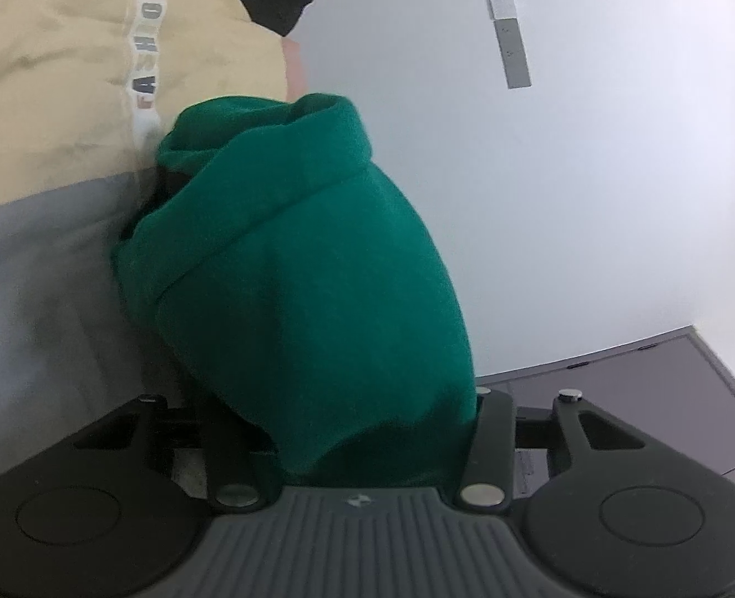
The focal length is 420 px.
What's the z-distance of the green sweatshirt at 307,282 from the camera? Reply in plain English. Answer: Its depth is about 0.08m.
Of the spot at pixel 679,197 and the spot at pixel 420,364, which sits deeper in the scene? Reply in plain English. Answer: The more distant is the spot at pixel 679,197.
Calculate the distance from the spot at pixel 649,292 to the green sweatshirt at 307,282. Reply in plain English. Answer: Straight line: 2.09m.
Of the spot at pixel 372,94 and the spot at pixel 649,292, is the latter farther from the camera? (yes/no) Answer: yes
Not the pixel distance, the real one: how far is the spot at pixel 309,34 from the spot at pixel 210,49? Reply in plain English. Answer: roughly 1.25m
How far away does the spot at pixel 478,96 sit from the point where this was shot? Reply in plain English. Answer: Its depth is about 1.34m.
How far is the spot at pixel 309,34 from me, looking through this camera? Reply in plain English. Answer: Its depth is about 1.27m.
